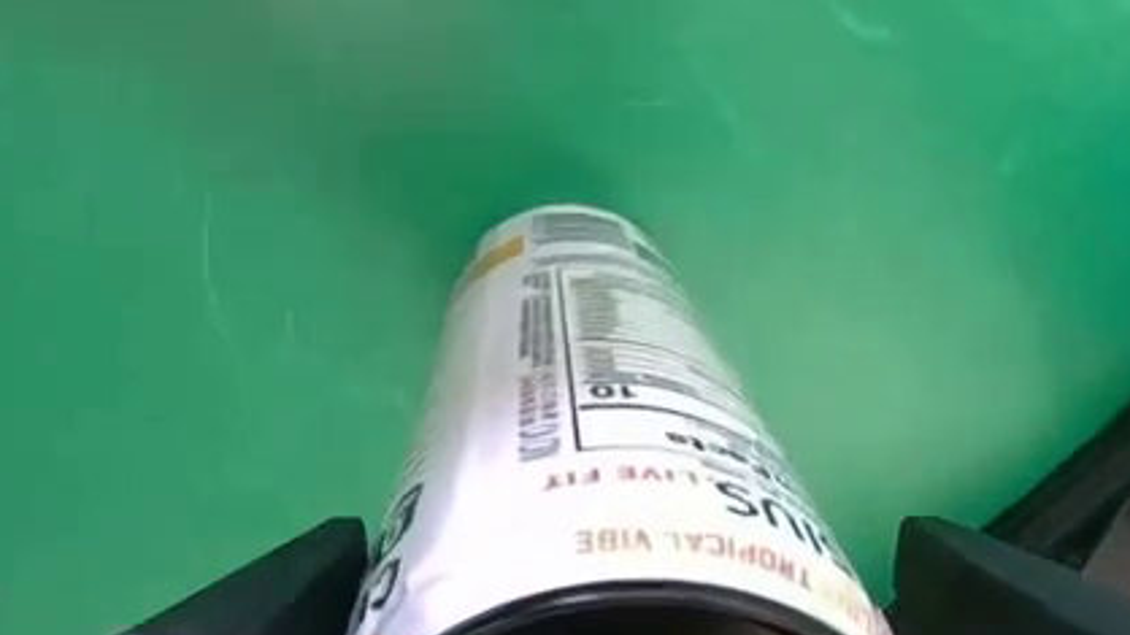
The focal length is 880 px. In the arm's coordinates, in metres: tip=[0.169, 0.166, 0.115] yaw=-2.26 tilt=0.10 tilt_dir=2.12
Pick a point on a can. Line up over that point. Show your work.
Can: pixel (604, 528)
Where the gripper would land: (661, 570)
Gap right in the image ≈ -0.007 m
Gap up in the image ≈ 0.023 m
Image right, in the arm's axes = (cos(yaw), sin(yaw)) = (cos(-2.26), sin(-2.26)) = (-0.636, -0.772)
Image up, in the arm's axes = (-sin(yaw), cos(yaw)) = (0.772, -0.636)
Move = gap right × image right + gap up × image up = -0.007 × (-0.636, -0.772) + 0.023 × (0.772, -0.636) = (0.022, -0.009) m
Goal = tip + move = (0.169, 0.166) + (0.022, -0.009) = (0.191, 0.157) m
Length of the move = √(0.022² + (-0.009)²) = 0.024 m
Lined up to begin with (within 0.02 m)? 0.024 ≥ 0.02, so no
